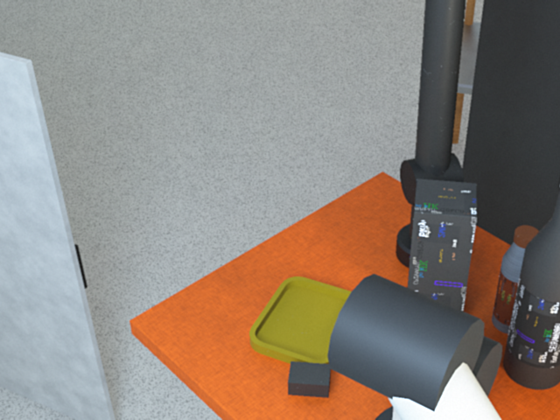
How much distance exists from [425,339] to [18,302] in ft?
4.589

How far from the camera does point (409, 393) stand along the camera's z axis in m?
0.721

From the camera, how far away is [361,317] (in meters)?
0.740

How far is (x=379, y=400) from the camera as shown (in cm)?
104.4

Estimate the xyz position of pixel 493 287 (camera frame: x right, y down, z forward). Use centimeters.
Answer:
(30.0, 10.9, 119.4)

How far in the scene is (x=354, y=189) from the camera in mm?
1382

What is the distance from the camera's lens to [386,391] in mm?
742

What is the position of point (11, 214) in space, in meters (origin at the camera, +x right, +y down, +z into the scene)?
(-0.540, 0.010, 1.730)

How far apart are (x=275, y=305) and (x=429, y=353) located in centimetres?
48.0

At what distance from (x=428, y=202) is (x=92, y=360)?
110.8 centimetres

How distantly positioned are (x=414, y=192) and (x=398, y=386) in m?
0.458

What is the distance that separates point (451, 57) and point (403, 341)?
44.5 cm

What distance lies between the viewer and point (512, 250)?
105.9cm

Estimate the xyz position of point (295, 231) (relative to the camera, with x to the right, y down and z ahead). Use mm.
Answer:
(23, 33, 1303)

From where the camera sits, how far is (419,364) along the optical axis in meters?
0.710

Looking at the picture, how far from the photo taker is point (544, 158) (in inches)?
57.37

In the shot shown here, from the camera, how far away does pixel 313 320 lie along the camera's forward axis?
1.149m
